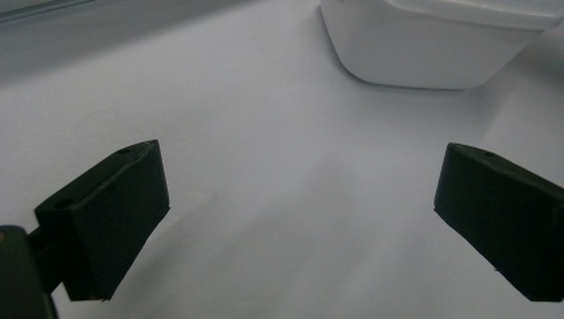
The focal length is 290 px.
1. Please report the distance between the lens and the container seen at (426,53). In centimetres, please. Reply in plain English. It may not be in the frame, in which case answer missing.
The container seen at (426,53) sits 16.6 cm from the camera.
